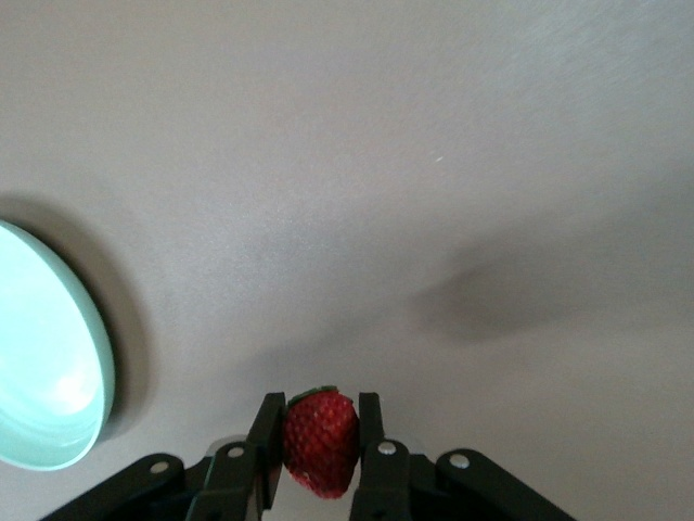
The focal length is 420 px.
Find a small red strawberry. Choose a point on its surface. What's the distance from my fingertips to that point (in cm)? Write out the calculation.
Where the fingertips would meet: at (322, 415), depth ≈ 16.4 cm
Small red strawberry: at (321, 422), depth ≈ 14.2 cm
Forward = object depth − fingertip depth = 14.2 − 16.4 = -2.2 cm
Right of the fingertips ≈ 0.1 cm
Down from the fingertips ≈ -0.5 cm
Total distance = √(forward² + right² + down²) = √((-2.2)² + 0.1² + (-0.5)²) = 2.3 cm
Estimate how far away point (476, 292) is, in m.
0.206
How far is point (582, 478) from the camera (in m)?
0.212
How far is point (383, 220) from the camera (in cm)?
21.0
